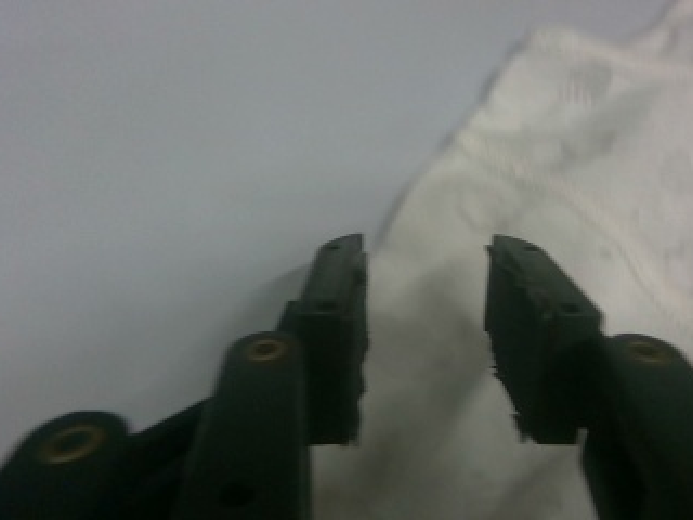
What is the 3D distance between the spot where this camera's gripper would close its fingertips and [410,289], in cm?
0.4

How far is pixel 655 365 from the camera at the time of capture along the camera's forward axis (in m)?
0.061

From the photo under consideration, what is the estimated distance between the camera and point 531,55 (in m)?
0.155

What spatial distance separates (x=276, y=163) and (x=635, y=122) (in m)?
0.113

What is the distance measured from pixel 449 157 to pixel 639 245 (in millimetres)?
57

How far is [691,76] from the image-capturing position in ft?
0.497

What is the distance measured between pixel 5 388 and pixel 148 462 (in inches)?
2.23

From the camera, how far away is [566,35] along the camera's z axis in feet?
0.528

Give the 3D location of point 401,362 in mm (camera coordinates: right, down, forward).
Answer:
(12, 23, 103)

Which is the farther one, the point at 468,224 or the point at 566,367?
the point at 468,224

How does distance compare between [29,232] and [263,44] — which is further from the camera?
[263,44]

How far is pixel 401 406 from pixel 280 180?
0.066m

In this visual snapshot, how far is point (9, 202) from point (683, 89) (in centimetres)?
20.2

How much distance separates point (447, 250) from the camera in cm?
11.7

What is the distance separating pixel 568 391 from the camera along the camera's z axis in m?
0.068

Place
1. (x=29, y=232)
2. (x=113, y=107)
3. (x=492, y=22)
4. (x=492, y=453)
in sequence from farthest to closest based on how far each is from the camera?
(x=492, y=22)
(x=113, y=107)
(x=29, y=232)
(x=492, y=453)

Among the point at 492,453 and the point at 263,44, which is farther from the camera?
the point at 263,44

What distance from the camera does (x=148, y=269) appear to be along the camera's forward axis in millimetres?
112

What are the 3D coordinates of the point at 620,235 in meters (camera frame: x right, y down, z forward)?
(0.074, -0.007, 0.120)

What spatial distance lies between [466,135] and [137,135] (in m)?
0.092

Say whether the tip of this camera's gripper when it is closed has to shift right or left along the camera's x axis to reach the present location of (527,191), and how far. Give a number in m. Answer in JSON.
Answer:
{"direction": "right", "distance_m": 0.031}

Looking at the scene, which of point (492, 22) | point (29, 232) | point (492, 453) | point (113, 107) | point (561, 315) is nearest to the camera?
point (561, 315)

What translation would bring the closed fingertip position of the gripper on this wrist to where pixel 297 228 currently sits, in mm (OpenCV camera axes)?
(-31, -15, 8)

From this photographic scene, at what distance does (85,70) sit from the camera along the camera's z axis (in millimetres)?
144

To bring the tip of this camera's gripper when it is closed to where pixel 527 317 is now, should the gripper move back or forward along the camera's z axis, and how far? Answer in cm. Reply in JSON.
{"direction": "back", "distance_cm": 3.8}

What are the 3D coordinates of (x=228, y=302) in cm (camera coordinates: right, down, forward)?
(-2.7, 1.0, 10.9)

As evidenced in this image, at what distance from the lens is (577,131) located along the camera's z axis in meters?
0.139
